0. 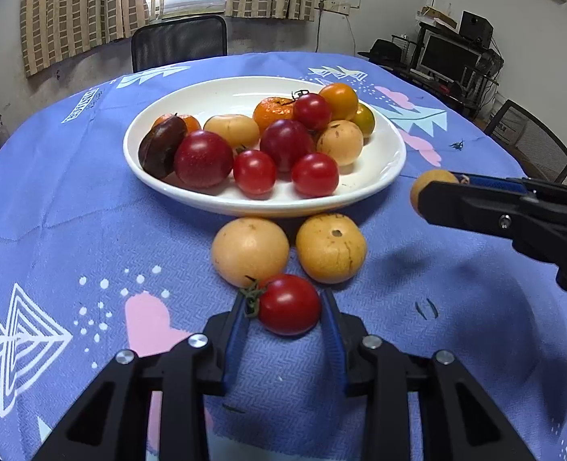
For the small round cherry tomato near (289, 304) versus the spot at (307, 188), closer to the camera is the small round cherry tomato near (289, 304).
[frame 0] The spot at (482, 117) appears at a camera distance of 1072 mm.
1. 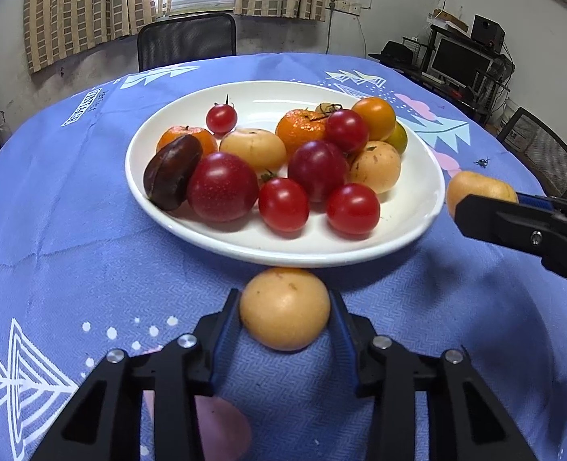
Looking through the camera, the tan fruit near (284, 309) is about 98 mm away.
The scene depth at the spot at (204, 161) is 127 mm.
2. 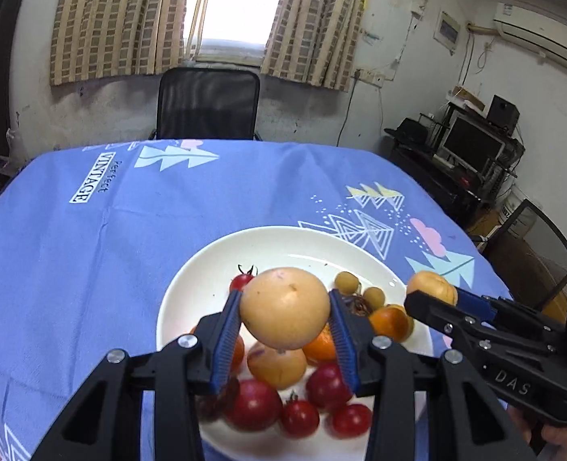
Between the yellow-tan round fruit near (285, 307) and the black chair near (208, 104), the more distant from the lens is the black chair.
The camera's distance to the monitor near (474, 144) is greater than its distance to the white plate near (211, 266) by 958 mm.
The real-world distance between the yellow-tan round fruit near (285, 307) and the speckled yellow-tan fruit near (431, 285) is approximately 110 mm.
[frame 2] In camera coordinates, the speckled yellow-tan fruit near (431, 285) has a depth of 144 mm.
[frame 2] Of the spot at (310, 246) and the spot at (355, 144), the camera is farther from the spot at (355, 144).
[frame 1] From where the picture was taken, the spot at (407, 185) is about 187 mm away.
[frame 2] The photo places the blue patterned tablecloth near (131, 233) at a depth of 269 mm.
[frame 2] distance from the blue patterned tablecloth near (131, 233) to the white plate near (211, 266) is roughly 128 mm
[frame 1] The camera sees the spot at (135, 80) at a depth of 359 mm.
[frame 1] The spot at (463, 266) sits 151 mm from the camera.
